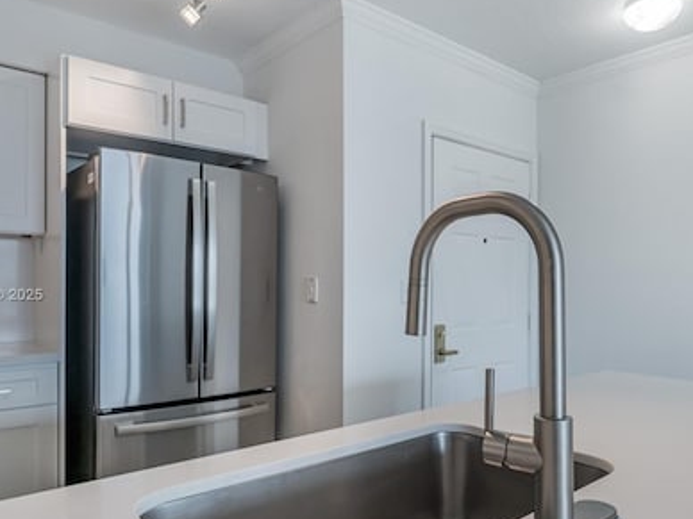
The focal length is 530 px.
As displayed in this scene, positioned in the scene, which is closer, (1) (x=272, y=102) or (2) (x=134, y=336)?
(2) (x=134, y=336)

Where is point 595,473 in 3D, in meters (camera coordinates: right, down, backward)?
(0.46, 0.40, -0.93)

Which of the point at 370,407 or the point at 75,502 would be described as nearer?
the point at 75,502

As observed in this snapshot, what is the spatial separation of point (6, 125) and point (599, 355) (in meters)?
3.19

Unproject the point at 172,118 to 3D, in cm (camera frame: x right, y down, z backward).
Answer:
(-78, -63, -253)

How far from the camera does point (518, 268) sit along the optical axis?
3173mm

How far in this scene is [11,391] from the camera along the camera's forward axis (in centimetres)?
213

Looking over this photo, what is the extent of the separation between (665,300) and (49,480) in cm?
300

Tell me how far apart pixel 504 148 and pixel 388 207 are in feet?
3.34

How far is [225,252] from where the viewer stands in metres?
2.39

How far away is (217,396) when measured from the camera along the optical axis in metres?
2.34

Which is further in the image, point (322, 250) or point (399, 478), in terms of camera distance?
point (322, 250)

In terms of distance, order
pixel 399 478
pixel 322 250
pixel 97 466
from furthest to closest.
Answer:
pixel 322 250 → pixel 97 466 → pixel 399 478

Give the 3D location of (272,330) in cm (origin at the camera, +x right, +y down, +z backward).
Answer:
(-34, 34, -252)

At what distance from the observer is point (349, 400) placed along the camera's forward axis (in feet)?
7.54

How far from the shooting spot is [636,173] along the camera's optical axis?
9.41 feet

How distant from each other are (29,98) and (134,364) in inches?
51.2

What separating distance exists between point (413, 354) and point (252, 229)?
0.97m

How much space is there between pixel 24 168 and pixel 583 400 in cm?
244

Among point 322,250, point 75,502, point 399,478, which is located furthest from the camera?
point 322,250

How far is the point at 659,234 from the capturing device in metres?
2.75

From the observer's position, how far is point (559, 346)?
24.7 inches

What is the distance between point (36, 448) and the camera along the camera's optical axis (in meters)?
2.17
